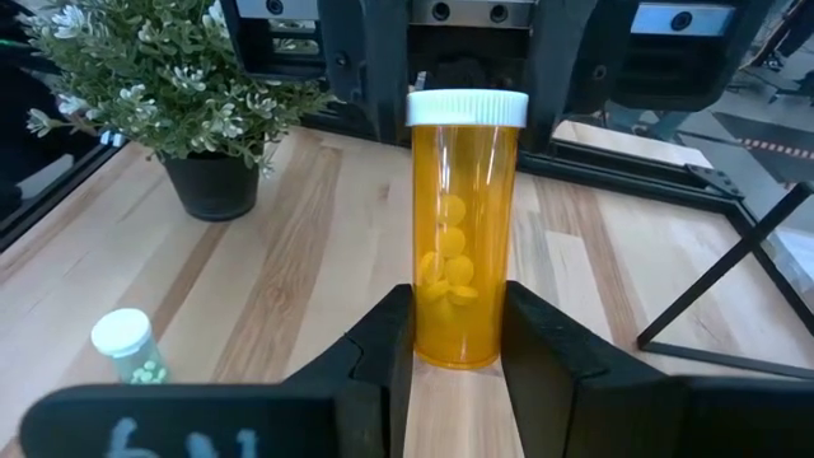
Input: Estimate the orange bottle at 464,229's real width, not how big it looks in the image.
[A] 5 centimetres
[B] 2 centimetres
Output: B
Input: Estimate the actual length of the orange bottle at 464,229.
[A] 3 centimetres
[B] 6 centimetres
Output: B
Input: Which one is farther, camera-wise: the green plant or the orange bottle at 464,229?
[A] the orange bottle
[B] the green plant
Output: B
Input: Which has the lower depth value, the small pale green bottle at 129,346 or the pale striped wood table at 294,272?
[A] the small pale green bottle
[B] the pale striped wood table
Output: A
